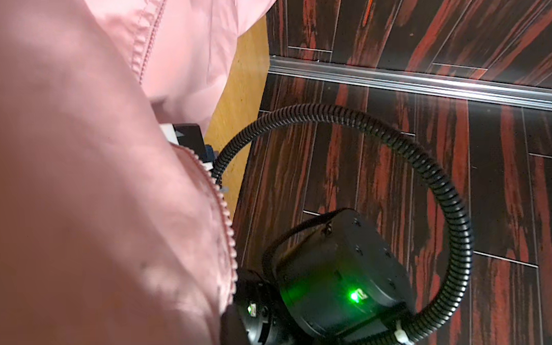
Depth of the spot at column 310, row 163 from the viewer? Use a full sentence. The range from the camera to the spot at column 310, row 163 is 34.2 inches.
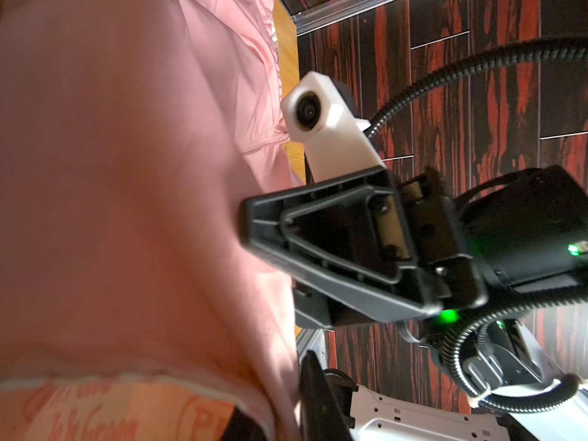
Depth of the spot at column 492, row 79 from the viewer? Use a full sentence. The range from the camera to the spot at column 492, row 79 is 21.1 inches.
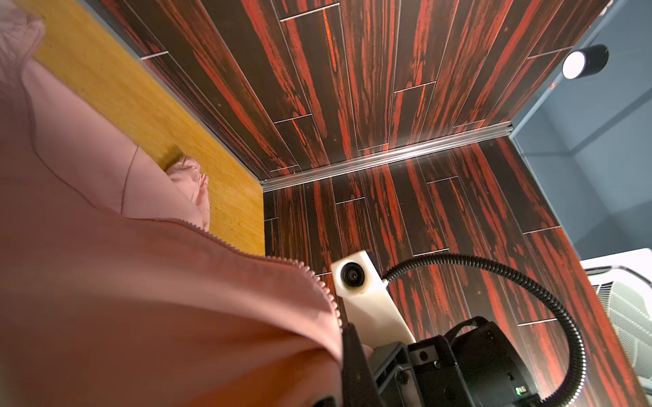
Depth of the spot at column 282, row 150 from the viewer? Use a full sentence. The range from the camera to the spot at column 282, row 150 is 29.4 inches.
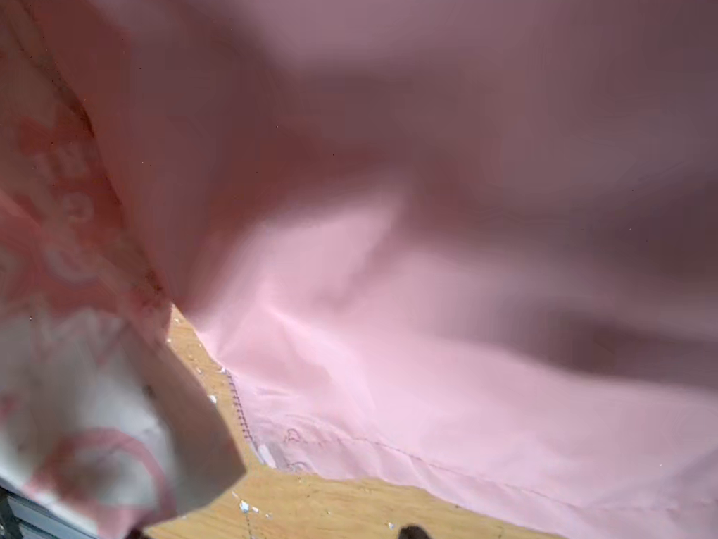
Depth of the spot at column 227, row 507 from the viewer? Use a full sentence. The range from the camera to the spot at column 227, row 507 is 9.7 inches.
